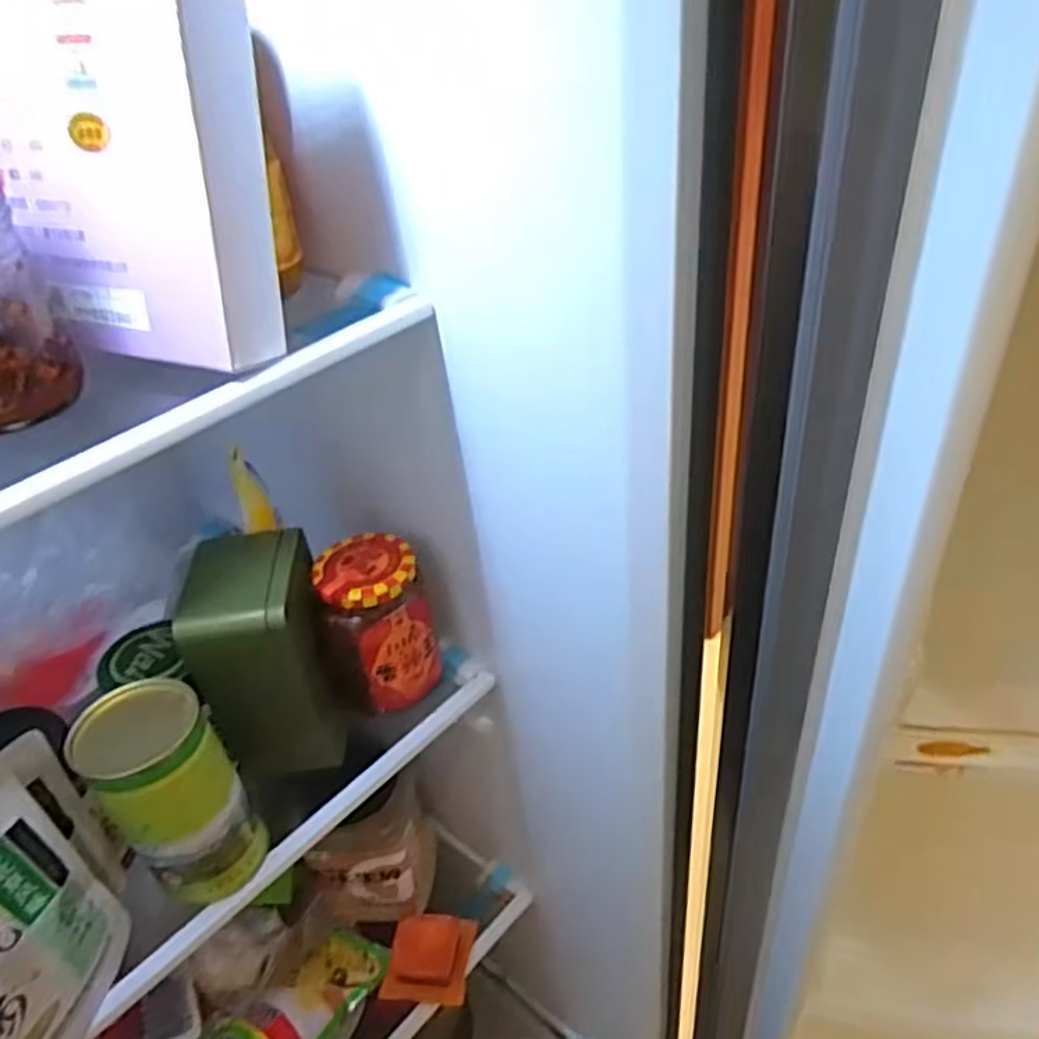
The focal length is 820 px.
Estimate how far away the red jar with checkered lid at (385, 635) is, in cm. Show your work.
Opposite edges: (354, 535), (403, 711)
Physical size ~ 12.1 cm
Size in the image = sqrt((403 - 354)**2 + (711 - 535)**2) = 183 px
Distance = focal length * physical size / size in the image = 820 * 12.1 / 183 = 54.2 cm
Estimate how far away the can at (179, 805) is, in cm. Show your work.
Opposite edges: (105, 693), (241, 890)
Physical size ~ 13.2 cm
Size in the image = sqrt((241 - 105)**2 + (890 - 693)**2) = 239 px
Distance = focal length * physical size / size in the image = 820 * 13.2 / 239 = 45.3 cm
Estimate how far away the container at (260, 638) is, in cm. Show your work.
Opposite edges: (228, 534), (281, 779)
Physical size ~ 15.8 cm
Size in the image = sqrt((281 - 228)**2 + (779 - 534)**2) = 251 px
Distance = focal length * physical size / size in the image = 820 * 15.8 / 251 = 51.6 cm
